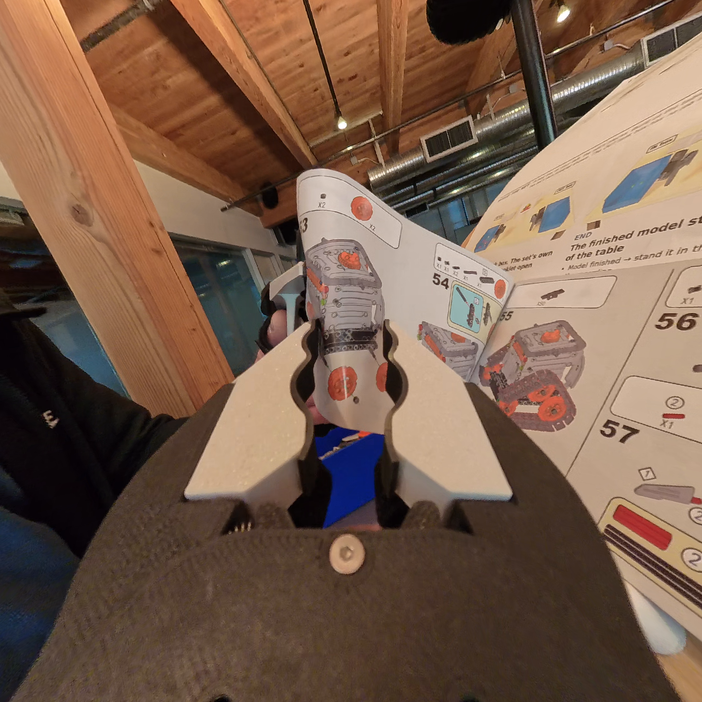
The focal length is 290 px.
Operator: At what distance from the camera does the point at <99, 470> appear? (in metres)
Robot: 0.334
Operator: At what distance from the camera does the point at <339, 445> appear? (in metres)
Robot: 0.613
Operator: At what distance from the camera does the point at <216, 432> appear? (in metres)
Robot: 0.076
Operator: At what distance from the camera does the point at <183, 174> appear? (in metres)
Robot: 3.219
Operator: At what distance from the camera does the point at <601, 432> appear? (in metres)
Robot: 0.126
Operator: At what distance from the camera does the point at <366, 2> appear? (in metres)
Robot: 2.394
